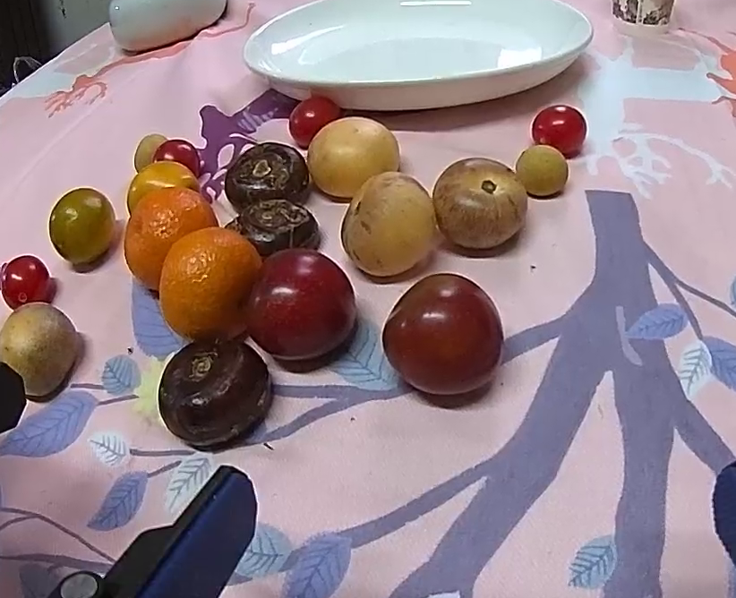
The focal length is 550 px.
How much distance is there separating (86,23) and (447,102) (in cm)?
148.9

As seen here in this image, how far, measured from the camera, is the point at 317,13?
440 millimetres

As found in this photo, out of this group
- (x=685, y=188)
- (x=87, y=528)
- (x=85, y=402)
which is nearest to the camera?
(x=87, y=528)

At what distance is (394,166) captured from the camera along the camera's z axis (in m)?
0.268

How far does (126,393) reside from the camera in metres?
0.209

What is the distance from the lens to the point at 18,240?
0.306 metres

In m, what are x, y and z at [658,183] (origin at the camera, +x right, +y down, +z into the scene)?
(0.145, -0.060, 0.248)

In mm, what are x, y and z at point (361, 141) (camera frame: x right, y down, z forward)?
(-5, -75, 260)

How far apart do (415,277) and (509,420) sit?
3.05 inches

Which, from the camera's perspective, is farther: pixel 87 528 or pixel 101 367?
pixel 101 367

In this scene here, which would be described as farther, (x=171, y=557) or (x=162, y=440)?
(x=162, y=440)

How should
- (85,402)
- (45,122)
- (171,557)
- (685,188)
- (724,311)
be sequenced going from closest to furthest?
(171,557) < (724,311) < (85,402) < (685,188) < (45,122)

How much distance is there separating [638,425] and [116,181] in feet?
1.071

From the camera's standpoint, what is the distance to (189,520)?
0.089 meters

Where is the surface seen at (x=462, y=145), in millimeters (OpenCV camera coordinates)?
(50, -85, 294)

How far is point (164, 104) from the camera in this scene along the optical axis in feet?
1.295

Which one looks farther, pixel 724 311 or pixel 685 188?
pixel 685 188

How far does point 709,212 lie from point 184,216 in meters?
0.242

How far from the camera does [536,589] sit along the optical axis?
0.436 ft

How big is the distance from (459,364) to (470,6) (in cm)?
39.5

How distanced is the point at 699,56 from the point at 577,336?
1.033 feet

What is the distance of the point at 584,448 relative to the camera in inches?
6.34

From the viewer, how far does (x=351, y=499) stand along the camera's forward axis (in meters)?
0.164
